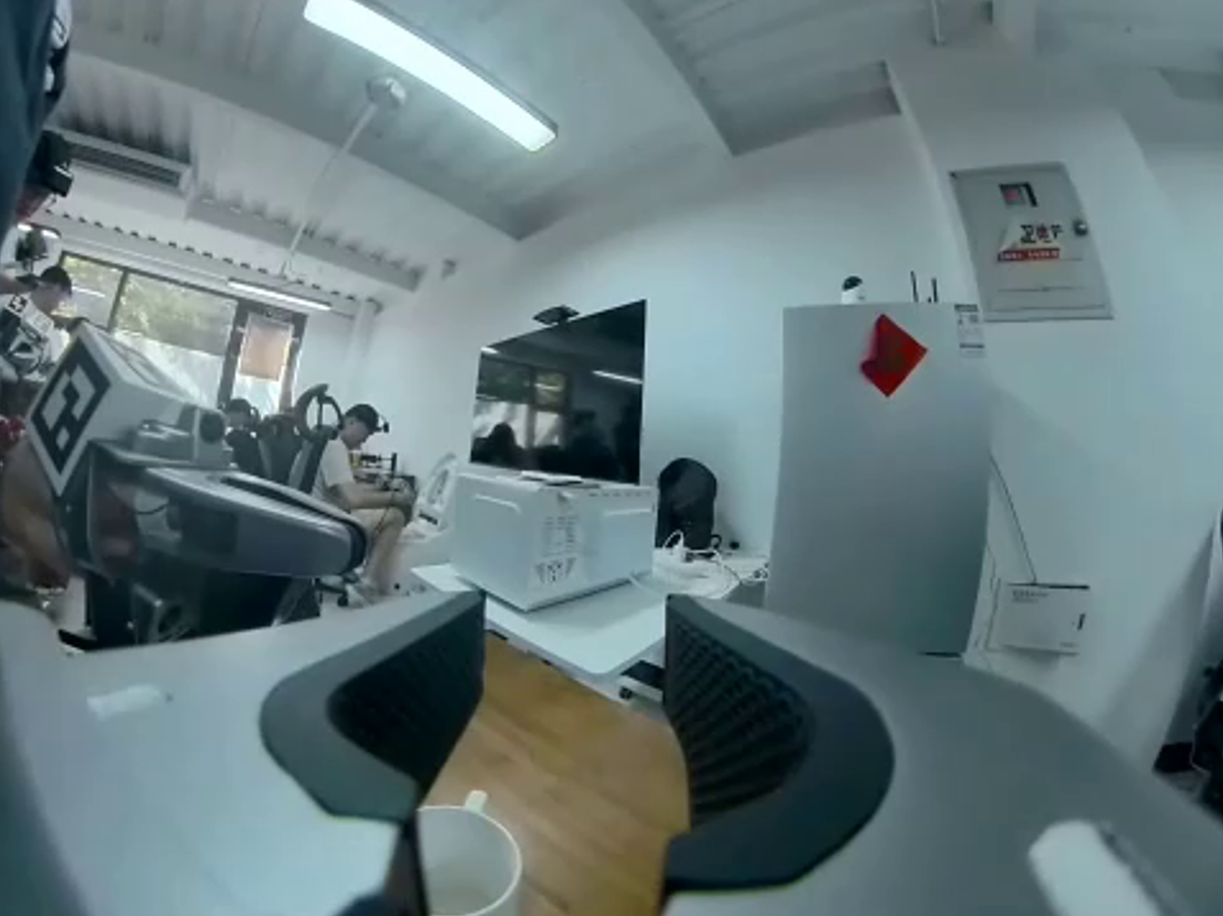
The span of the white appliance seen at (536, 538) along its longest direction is 50.0 cm.
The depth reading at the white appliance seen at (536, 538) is 71.8 cm.
